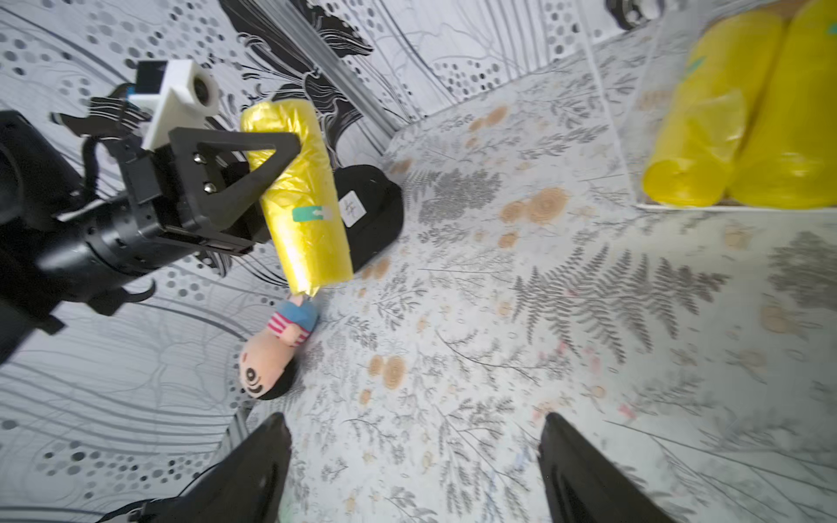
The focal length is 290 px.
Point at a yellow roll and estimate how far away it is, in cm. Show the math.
Pixel: (301, 208)
Opposite edges: (261, 206), (335, 186)
Size in pixels = √((335 - 261)² + (206 - 186)²) = 77 px
True size ≈ 5.4 cm
Distance = focal length · true size / size in pixels = 290 · 5.4 / 77 = 20.3 cm
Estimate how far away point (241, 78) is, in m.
0.592
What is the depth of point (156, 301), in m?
0.550
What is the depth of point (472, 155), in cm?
47.9
